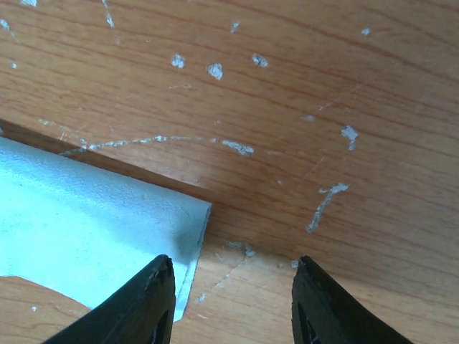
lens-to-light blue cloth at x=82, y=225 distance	0.11 metres
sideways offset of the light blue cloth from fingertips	0.06 metres left
